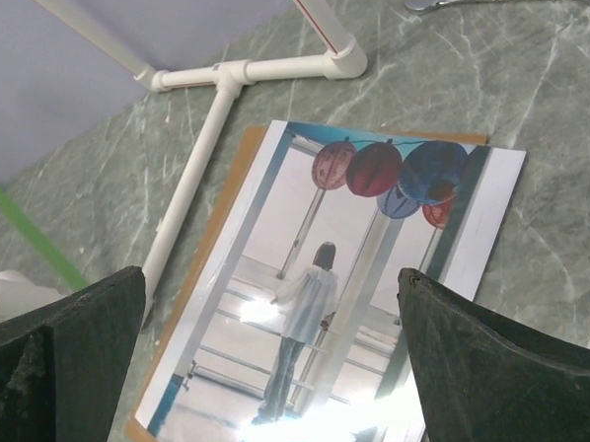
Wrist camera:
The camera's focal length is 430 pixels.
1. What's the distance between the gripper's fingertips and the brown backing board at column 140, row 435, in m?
0.430 metres
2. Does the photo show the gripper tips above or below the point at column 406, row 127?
below
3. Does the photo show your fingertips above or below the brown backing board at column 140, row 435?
above
